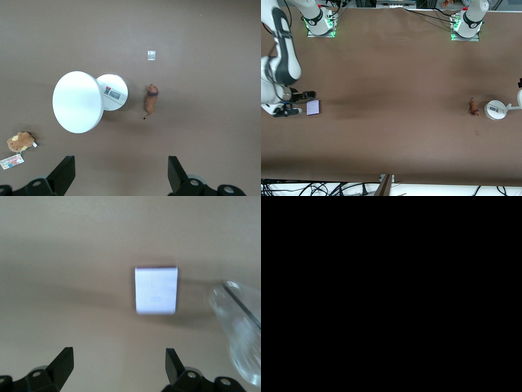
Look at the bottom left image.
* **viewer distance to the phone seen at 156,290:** 29 cm.
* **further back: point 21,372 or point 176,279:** Point 21,372.
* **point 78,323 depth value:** 36 cm.
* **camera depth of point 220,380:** 10 cm.
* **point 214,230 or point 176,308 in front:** Point 214,230.
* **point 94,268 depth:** 31 cm.
